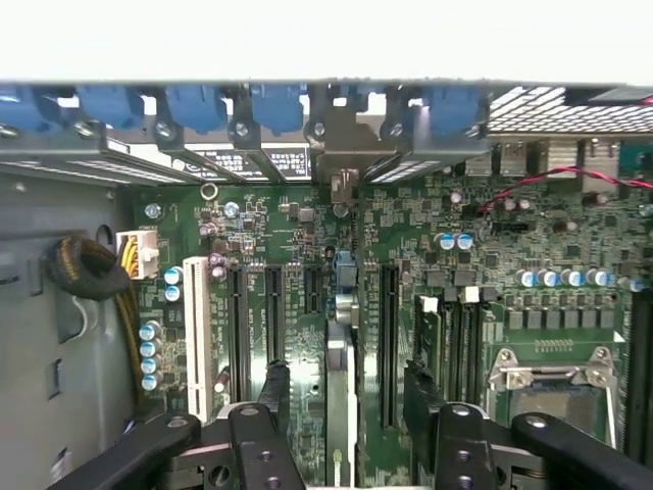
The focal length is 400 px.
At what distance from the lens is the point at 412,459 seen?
228 mm

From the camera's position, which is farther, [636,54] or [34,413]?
[34,413]

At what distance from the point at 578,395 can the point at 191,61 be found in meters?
0.26

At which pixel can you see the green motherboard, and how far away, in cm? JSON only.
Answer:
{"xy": [296, 255], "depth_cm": 21.7}

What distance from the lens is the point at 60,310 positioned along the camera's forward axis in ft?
0.54

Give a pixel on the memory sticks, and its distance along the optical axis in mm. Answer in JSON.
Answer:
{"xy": [432, 342], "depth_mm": 197}

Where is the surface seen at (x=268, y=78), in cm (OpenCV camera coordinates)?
(-0.9, -2.8, 6.5)

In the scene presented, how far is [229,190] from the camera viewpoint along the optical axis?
0.698 feet

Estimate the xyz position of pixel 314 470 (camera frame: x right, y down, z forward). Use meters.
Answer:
(-0.006, 0.125, 0.227)

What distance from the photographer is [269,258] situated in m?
0.22

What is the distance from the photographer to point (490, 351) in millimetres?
224

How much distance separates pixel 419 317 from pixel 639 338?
0.423 feet

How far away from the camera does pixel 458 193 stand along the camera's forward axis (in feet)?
0.68

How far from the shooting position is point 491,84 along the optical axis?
6.6cm

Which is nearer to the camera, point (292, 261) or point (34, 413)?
point (34, 413)

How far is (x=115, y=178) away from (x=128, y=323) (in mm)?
79

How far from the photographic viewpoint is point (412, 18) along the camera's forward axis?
6.4 centimetres

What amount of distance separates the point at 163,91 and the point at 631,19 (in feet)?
0.32

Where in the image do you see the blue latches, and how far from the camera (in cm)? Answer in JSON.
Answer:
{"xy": [275, 107], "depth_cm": 9.4}

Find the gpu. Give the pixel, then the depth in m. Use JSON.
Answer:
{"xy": [340, 398], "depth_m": 0.157}

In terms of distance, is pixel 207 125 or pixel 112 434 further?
pixel 112 434
